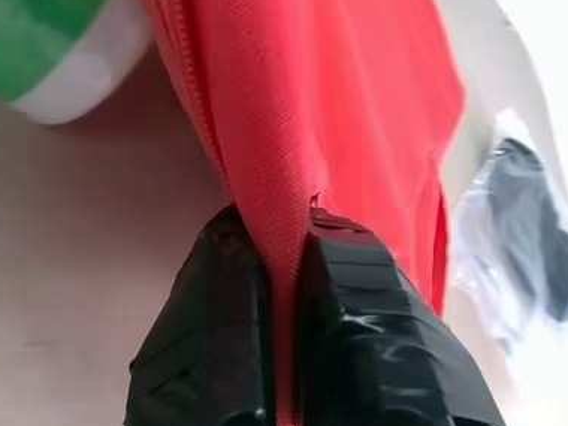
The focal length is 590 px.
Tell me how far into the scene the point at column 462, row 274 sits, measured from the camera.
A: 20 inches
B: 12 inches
B: 12 inches

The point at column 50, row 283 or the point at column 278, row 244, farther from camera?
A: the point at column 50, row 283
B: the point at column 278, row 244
A: the point at column 50, row 283

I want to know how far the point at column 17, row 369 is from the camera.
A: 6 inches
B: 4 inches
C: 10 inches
B: 4 inches

